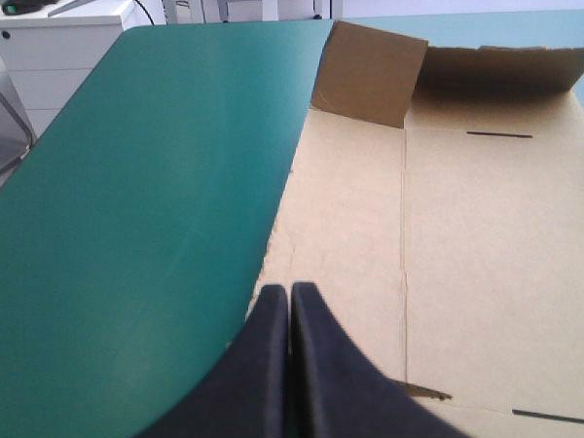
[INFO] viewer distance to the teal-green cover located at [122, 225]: 39.5 cm
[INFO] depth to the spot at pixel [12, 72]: 134.2 cm
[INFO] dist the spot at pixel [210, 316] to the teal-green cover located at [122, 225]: 12.4 cm
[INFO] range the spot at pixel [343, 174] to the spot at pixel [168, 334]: 20.6 cm
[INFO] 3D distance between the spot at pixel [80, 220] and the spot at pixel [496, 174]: 36.0 cm
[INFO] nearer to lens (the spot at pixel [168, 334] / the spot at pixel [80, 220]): the spot at pixel [168, 334]
